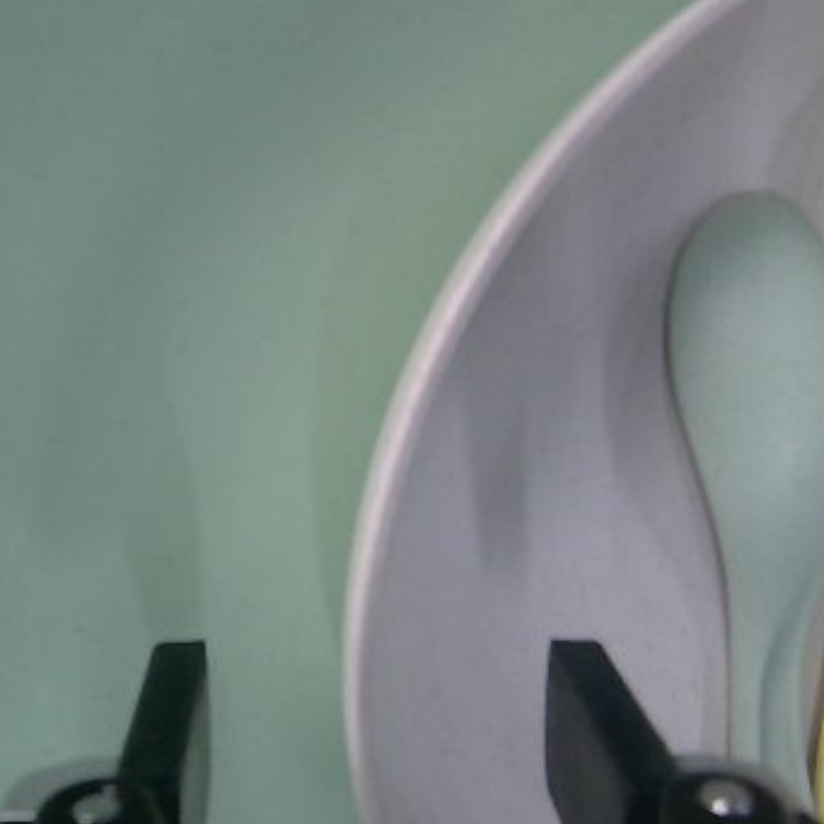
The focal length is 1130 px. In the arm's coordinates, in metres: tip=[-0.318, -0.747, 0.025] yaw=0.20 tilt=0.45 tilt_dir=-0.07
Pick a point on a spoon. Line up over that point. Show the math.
Spoon: at (767, 337)
Going straight down, the gripper lands at: (367, 690)
Offset right in the picture ≈ 0.066 m
Offset up in the picture ≈ 0.046 m
Picture right, in the arm's axes = (cos(yaw), sin(yaw)) = (cos(0.20), sin(0.20)) = (0.980, 0.199)
Picture up, in the arm's axes = (-sin(yaw), cos(yaw)) = (-0.199, 0.980)
Move = offset right · picture right + offset up · picture up = 0.066 · (0.980, 0.199) + 0.046 · (-0.199, 0.980) = (0.056, 0.058) m
Goal = tip + move = (-0.318, -0.747) + (0.056, 0.058) = (-0.262, -0.689) m
Length of the move = √(0.056² + 0.058²) = 0.081 m
Already lined up (within 0.02 m)? 0.081 ≥ 0.02, so no
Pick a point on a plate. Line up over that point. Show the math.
Plate: at (530, 508)
Going straight down, the gripper lands at: (367, 690)
Offset right in the picture ≈ 0.034 m
Offset up in the picture ≈ 0.019 m
Picture right, in the arm's axes = (cos(yaw), sin(yaw)) = (cos(0.20), sin(0.20)) = (0.980, 0.199)
Picture up, in the arm's axes = (-sin(yaw), cos(yaw)) = (-0.199, 0.980)
Move = offset right · picture right + offset up · picture up = 0.034 · (0.980, 0.199) + 0.019 · (-0.199, 0.980) = (0.030, 0.025) m
Goal = tip + move = (-0.318, -0.747) + (0.030, 0.025) = (-0.288, -0.722) m
Length of the move = √(0.030² + 0.025²) = 0.039 m
Already lined up (within 0.02 m)? 0.039 ≥ 0.02, so no
